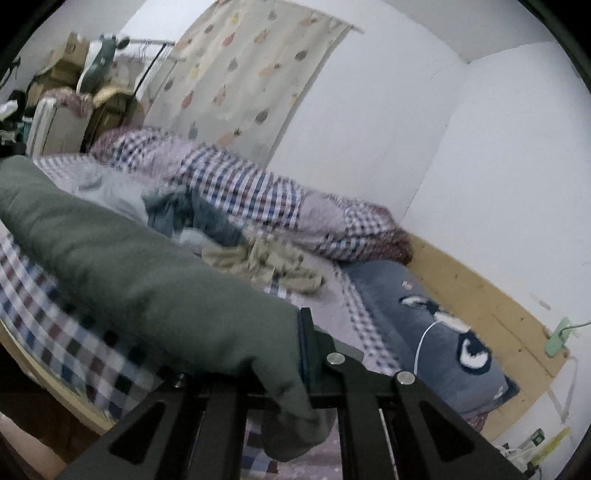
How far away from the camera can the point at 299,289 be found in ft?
2.286

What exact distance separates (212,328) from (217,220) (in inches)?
24.54

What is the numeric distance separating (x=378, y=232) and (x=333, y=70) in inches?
48.19

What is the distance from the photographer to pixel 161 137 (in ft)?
3.426

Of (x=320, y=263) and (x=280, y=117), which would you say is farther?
(x=280, y=117)

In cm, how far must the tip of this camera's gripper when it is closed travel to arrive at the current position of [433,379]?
51.1

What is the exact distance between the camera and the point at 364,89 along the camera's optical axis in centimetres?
125.3

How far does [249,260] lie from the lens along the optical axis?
665 millimetres

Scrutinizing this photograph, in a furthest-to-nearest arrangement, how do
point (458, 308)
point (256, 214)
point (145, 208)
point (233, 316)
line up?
point (256, 214)
point (458, 308)
point (145, 208)
point (233, 316)

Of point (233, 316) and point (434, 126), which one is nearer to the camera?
point (233, 316)

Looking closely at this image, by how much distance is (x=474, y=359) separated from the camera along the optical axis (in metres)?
0.390

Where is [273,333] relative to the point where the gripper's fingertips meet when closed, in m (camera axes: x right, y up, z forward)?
(-0.008, 0.009, -0.052)

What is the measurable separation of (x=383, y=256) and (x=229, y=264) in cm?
87.5

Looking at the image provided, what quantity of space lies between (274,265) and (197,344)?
0.669 m

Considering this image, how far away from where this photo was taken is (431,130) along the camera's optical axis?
1.340 meters

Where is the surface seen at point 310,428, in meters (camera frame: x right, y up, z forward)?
(0.006, -0.061, 0.064)

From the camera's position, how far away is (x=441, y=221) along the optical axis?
45.72 inches

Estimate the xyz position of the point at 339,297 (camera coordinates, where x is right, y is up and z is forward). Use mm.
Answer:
(185, -157, 857)

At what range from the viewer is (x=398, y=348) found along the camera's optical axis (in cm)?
57.5

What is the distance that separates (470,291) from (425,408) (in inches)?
39.15

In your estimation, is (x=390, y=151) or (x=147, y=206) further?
(x=390, y=151)

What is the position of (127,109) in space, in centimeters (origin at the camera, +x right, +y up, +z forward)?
(-127.4, 113.7, 112.5)

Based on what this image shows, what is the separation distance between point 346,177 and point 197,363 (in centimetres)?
158.4

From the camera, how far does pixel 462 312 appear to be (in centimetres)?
72.4

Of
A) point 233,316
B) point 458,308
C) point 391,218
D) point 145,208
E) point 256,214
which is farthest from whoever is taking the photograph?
point 391,218

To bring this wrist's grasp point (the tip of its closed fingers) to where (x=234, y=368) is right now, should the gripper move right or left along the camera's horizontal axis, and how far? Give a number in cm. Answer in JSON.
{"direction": "left", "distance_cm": 1.9}

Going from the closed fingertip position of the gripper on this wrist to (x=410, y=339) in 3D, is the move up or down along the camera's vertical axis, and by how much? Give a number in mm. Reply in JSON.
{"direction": "down", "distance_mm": 204}
